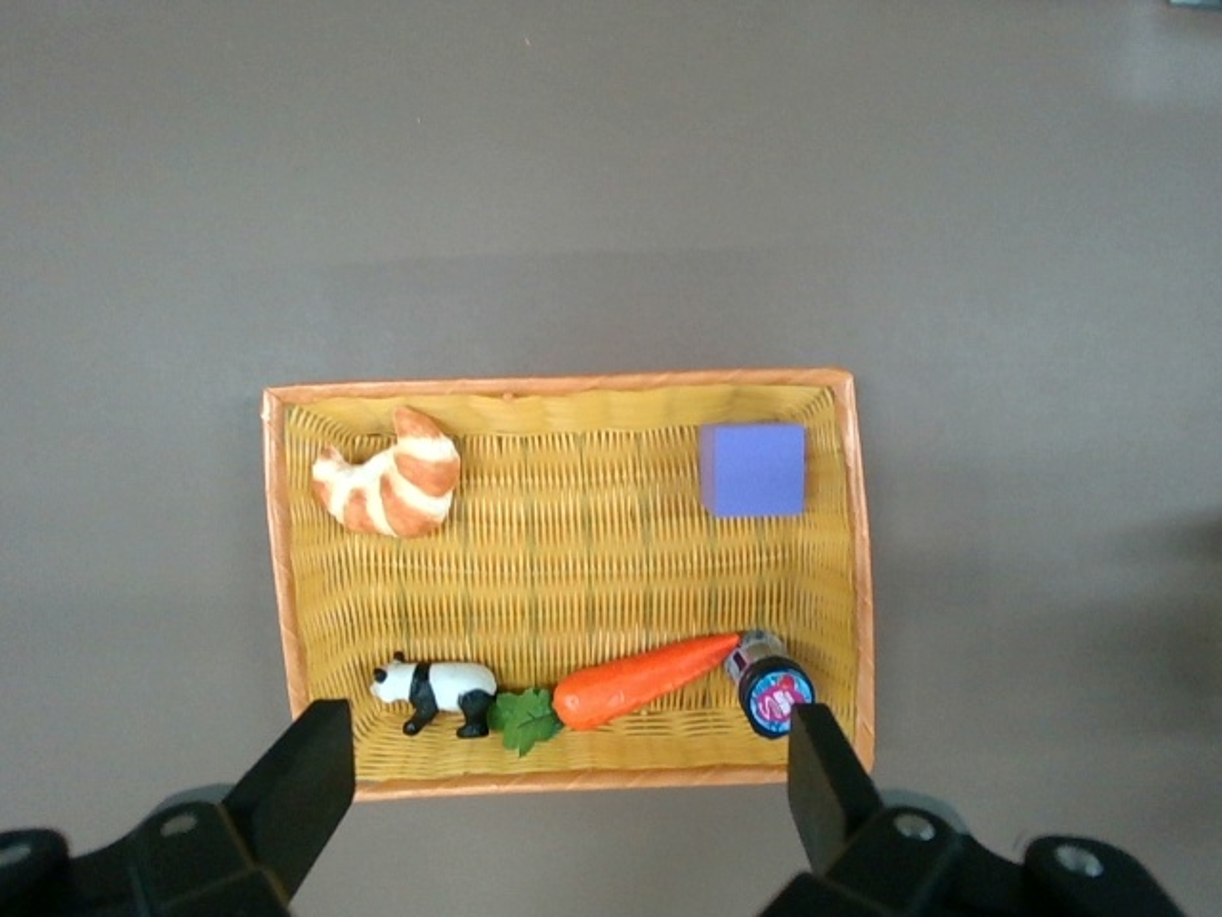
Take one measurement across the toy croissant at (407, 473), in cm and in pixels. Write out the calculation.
True size: about 9.7 cm
Edge pixels: (333, 515), (453, 448)
Apparent size = sqrt((453 - 333)^2 + (515 - 448)^2) = 137 px
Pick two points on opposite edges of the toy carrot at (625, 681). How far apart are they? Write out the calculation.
True size: about 14.3 cm
Edge pixels: (556, 712), (736, 633)
Apparent size = sqrt((736 - 556)^2 + (712 - 633)^2) = 197 px
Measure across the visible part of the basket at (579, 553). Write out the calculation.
True size: about 39.5 cm
Edge pixels: (277, 594), (868, 569)
Apparent size = sqrt((868 - 277)^2 + (594 - 569)^2) = 592 px
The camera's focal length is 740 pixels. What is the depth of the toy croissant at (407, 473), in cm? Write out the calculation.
Depth = focal length * true size / apparent size = 740 * 9.7 / 137 = 52.4 cm
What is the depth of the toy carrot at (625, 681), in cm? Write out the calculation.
Depth = focal length * true size / apparent size = 740 * 14.3 / 197 = 53.7 cm
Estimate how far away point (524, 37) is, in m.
0.540
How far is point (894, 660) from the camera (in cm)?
57.3
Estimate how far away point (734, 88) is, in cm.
54.6
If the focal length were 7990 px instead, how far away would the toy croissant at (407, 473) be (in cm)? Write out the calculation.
Depth = focal length * true size / apparent size = 7990 * 9.7 / 137 = 565.7 cm
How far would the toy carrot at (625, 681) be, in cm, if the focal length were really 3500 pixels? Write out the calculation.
Depth = focal length * true size / apparent size = 3500 * 14.3 / 197 = 254.1 cm
